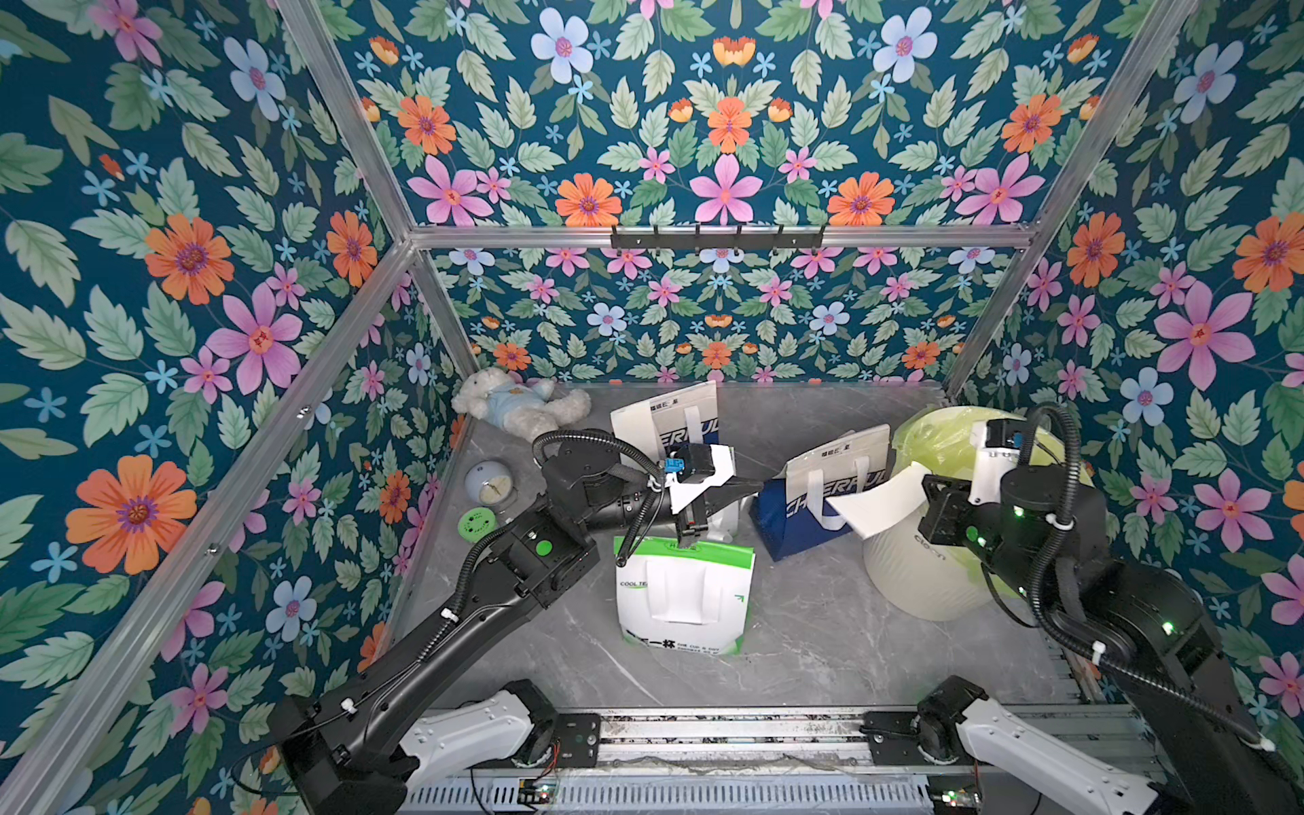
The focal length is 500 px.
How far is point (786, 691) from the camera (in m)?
0.802
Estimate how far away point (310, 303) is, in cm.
74.2
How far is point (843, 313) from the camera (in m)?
1.116
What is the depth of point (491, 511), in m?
0.960
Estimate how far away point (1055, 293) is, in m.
0.930
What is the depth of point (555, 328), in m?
1.136
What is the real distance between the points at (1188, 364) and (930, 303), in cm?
47.6
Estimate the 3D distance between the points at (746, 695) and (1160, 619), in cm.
57.6
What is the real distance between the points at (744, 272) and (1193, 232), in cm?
68.0
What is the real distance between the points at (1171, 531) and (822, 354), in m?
0.695
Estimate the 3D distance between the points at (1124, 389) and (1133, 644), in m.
0.603
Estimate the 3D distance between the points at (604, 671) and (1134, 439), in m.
0.918
